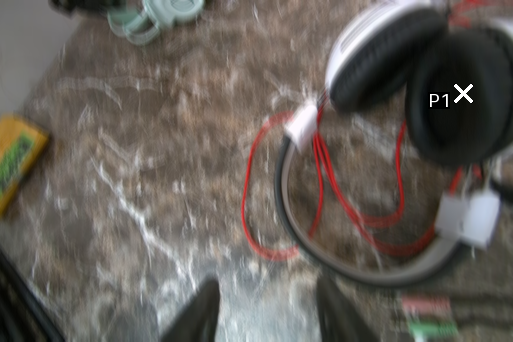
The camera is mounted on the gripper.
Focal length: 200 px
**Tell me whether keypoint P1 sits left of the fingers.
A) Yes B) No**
B) No

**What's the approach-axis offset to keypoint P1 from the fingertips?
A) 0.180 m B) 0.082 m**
B) 0.082 m

